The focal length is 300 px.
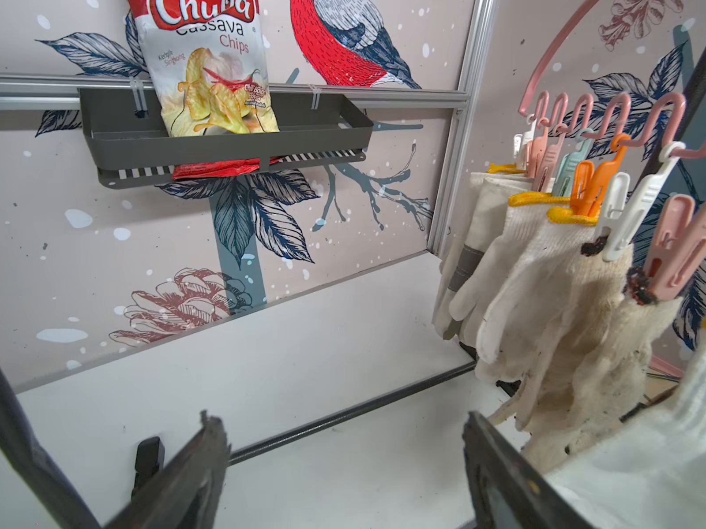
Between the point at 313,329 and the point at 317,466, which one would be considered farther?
the point at 313,329

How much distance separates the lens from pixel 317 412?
47.8 centimetres

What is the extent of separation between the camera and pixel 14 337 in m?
0.471

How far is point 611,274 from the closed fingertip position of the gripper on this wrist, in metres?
0.236

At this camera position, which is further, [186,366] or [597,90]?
[597,90]

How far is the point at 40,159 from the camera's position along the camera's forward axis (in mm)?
409

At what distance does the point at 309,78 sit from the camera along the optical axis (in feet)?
1.910

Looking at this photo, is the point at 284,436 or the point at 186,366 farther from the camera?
the point at 186,366

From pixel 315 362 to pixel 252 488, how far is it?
21.0cm

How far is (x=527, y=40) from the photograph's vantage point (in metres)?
0.660

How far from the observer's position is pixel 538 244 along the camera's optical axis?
9.81 inches

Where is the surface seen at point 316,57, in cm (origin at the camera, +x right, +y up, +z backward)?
(-7.2, 38.0, -57.3)

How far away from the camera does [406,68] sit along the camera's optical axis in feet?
2.269

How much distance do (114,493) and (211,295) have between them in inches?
13.62

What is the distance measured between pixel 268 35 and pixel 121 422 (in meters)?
0.638

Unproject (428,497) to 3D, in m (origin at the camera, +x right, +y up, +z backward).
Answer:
(0.097, -0.284, -0.396)

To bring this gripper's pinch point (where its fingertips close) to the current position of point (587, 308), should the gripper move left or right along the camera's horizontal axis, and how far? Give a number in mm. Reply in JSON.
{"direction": "right", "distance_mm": 187}

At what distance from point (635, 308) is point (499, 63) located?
2.334 ft

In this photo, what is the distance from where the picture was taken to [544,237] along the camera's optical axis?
0.248 meters

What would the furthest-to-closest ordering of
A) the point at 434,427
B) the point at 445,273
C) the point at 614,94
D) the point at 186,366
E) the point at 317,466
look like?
the point at 614,94 > the point at 186,366 > the point at 434,427 > the point at 317,466 > the point at 445,273

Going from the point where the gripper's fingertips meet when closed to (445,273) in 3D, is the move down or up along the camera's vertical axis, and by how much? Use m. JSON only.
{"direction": "up", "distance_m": 0.038}

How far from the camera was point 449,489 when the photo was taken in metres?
0.406

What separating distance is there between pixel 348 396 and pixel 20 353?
559 millimetres

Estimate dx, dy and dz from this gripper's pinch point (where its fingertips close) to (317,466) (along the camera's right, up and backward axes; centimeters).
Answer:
(-4.7, -21.3, -31.7)

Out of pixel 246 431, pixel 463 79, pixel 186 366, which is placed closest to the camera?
pixel 246 431

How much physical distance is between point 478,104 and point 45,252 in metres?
0.959

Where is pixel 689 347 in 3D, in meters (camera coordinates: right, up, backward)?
(0.625, -0.145, -0.579)
